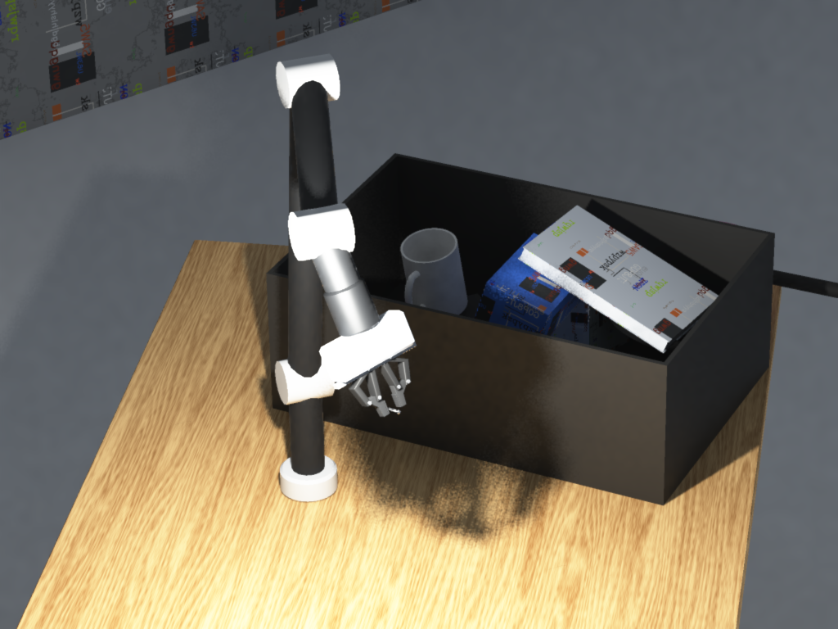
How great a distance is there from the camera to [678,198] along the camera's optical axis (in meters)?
6.937

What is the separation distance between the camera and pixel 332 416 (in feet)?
14.760

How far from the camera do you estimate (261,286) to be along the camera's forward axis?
4848mm

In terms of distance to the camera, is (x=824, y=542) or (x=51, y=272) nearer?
(x=824, y=542)

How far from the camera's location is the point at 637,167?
23.184 feet

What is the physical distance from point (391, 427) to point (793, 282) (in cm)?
63.6

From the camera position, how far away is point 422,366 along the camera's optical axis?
4384 millimetres

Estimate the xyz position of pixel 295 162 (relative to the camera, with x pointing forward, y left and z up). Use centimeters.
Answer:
(403.8, 15.7, 19.2)

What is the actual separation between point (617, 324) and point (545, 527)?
36.9 centimetres

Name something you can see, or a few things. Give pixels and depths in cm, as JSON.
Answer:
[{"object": "mug", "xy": [434, 271], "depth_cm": 451.7}]

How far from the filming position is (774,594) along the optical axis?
18.521 ft

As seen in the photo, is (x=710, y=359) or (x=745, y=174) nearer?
(x=710, y=359)

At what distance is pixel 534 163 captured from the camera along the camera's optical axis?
7.092 m

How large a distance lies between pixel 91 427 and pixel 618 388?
6.945 ft

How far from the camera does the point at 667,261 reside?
15.104ft

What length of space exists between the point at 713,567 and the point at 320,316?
24.06 inches

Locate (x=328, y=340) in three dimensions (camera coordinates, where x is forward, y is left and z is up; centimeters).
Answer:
(443.8, 12.6, -3.6)
